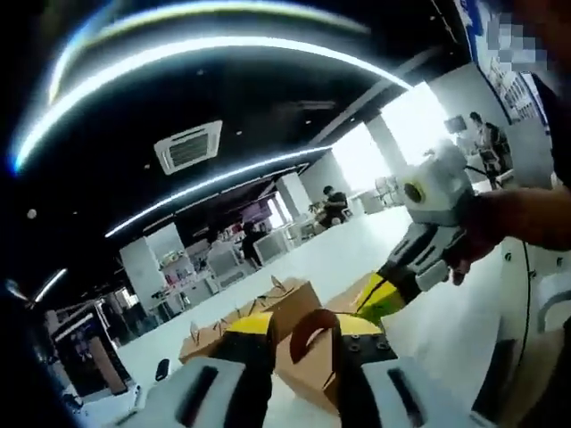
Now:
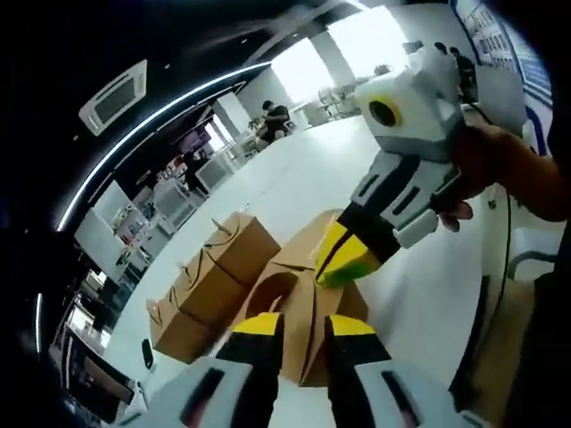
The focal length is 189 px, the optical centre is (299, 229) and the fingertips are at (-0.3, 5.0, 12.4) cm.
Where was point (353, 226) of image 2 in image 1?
[388, 275]
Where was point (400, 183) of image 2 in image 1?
[423, 244]
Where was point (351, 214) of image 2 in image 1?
[387, 268]
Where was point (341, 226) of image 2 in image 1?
[379, 277]
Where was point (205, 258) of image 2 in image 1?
[258, 305]
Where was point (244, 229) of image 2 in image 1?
[298, 288]
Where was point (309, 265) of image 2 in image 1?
[349, 310]
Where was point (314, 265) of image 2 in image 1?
[354, 307]
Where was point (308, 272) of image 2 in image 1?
[346, 314]
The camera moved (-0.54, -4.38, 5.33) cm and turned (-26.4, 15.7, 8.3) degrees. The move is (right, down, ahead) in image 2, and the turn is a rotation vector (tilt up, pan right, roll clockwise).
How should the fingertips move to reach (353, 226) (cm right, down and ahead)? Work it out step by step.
In image 1: (388, 275)
Lens distortion: too large to triangulate
Estimated depth ≈ 14.0 cm
Right of the camera = (x - centre x) × depth / focal length = (353 - 299) × 14.0 / 189 = 4.0 cm
Down from the camera = (y - centre y) × depth / focal length = (226 - 229) × 14.0 / 189 = -0.2 cm
Offset = (right, down, depth) - fingertips = (4.0, -0.2, 14.0) - (-0.3, 5.0, 12.4) = (4.3, -5.2, 1.6) cm
Between the fingers? no
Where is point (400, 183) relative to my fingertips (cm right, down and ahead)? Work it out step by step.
In image 1: (423, 244)
Lens distortion: too large to triangulate
Estimated depth ≈ 13.1 cm
Right of the camera ≈ 8.0 cm
Down from the camera ≈ -3.6 cm
Offset = (right, down, depth) - fingertips = (8.0, -3.6, 13.1) - (-0.3, 5.0, 12.4) = (8.3, -8.6, 0.7) cm
Between the fingers? no
